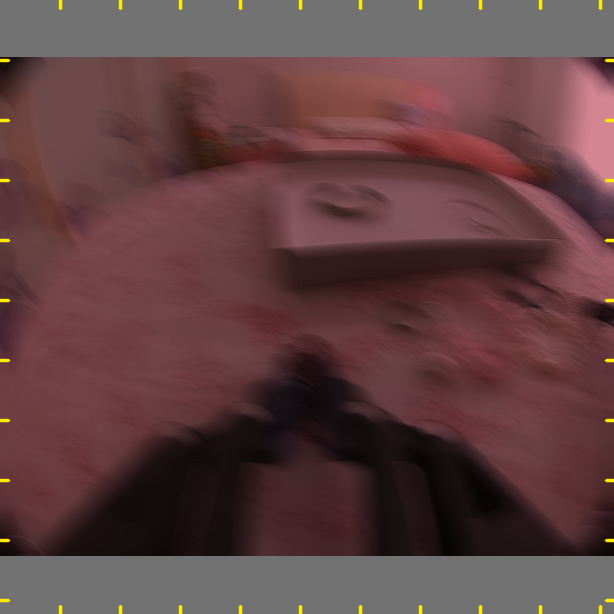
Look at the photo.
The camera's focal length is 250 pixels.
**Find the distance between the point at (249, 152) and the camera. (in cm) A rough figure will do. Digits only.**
155

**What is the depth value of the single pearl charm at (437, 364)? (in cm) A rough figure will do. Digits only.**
12

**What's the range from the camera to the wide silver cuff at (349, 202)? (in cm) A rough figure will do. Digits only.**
24

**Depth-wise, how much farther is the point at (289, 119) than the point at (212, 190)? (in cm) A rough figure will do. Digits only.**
128

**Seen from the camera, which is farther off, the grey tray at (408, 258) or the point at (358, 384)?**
grey tray at (408, 258)

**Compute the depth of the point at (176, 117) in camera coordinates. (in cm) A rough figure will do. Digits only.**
131

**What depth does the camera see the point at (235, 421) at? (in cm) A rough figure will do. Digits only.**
7

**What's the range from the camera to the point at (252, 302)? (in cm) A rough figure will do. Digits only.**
16

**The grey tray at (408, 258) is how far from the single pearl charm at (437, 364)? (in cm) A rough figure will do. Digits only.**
7

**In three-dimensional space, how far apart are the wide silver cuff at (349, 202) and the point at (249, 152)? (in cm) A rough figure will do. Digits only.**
174

